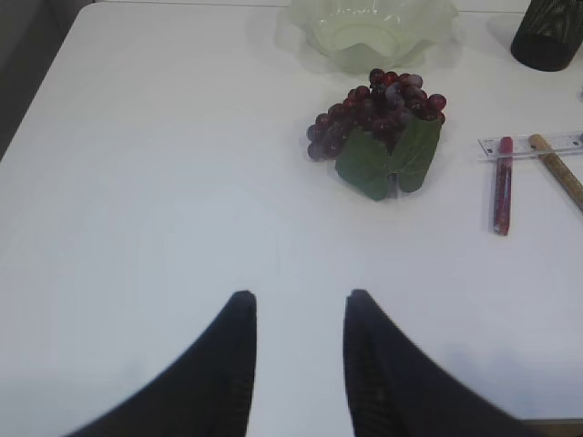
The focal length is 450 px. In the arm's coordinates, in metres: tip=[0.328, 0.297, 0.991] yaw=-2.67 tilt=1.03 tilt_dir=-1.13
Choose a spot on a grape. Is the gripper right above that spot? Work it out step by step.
Grape: at (377, 75)
Going straight down, the gripper lands: below the image
Offset right in the image ≈ 0.100 m
Offset up in the image ≈ 0.373 m
Image right, in the arm's axes = (cos(yaw), sin(yaw)) = (cos(-2.67), sin(-2.67)) = (-0.891, -0.454)
Image up, in the arm's axes = (-sin(yaw), cos(yaw)) = (0.454, -0.891)
Move = offset right × image right + offset up × image up = 0.100 × (-0.891, -0.454) + 0.373 × (0.454, -0.891) = (0.080, -0.378) m
New position = tip + move = (0.328, 0.297) + (0.080, -0.378) = (0.408, -0.081) m
Length of the move = √(0.080² + (-0.378)²) = 0.386 m
Lined up (within 0.02 m)? 0.386 ≥ 0.02, so no
